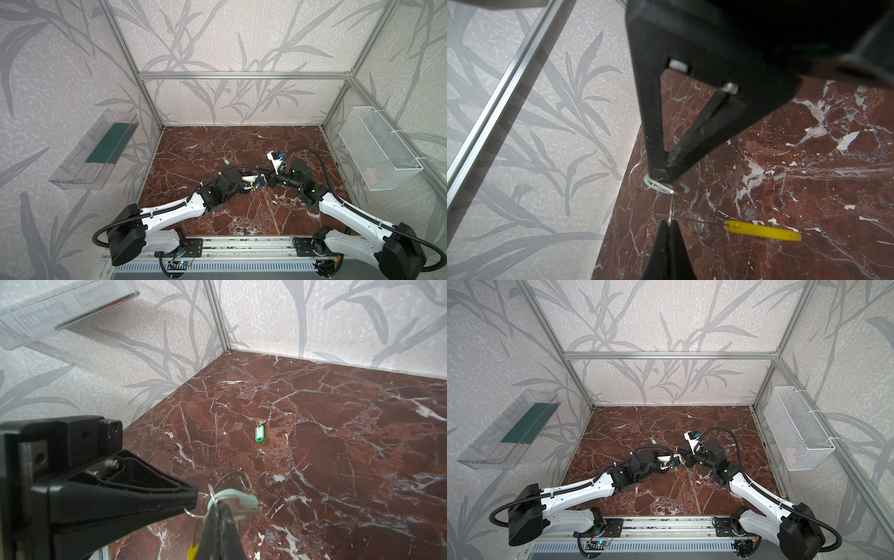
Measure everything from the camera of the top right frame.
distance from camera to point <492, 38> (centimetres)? Around 41.0 cm.
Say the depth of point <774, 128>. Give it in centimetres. Around 26.2 cm.
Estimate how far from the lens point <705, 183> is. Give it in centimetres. Around 32.4 cm.
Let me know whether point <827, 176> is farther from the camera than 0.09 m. Yes.
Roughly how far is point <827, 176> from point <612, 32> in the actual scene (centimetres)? Around 72.8 cm.
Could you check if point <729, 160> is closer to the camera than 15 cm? No.
